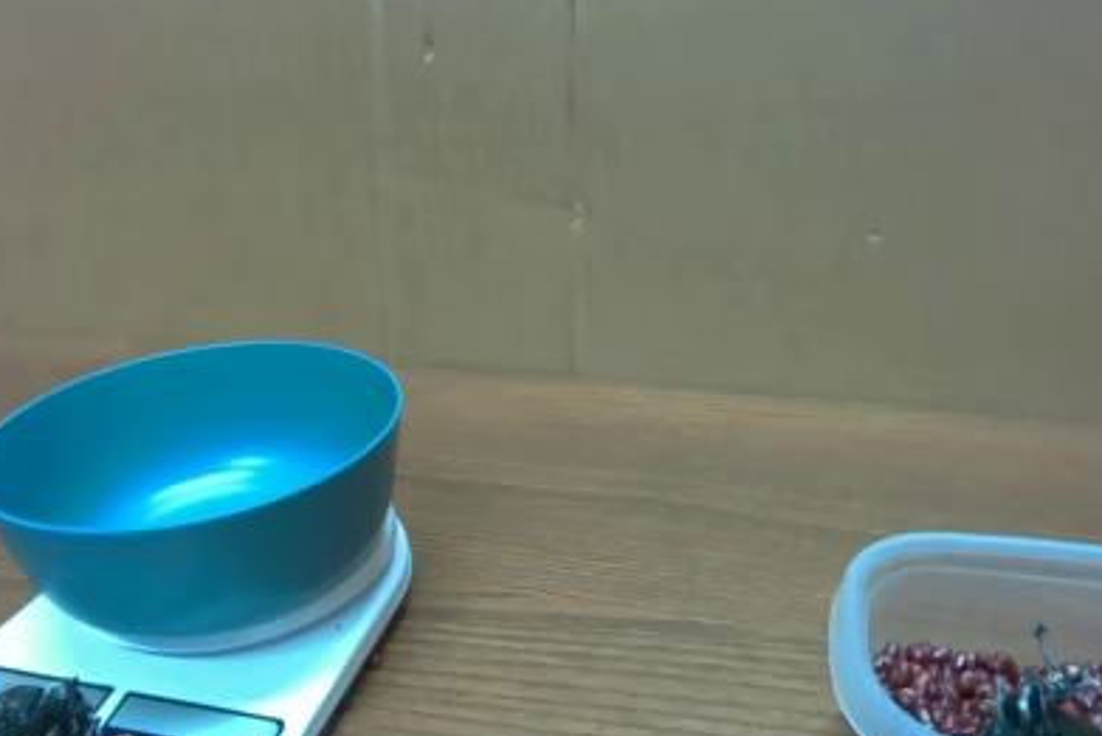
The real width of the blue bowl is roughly 13.6 cm.
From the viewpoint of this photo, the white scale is 33.0 cm away.
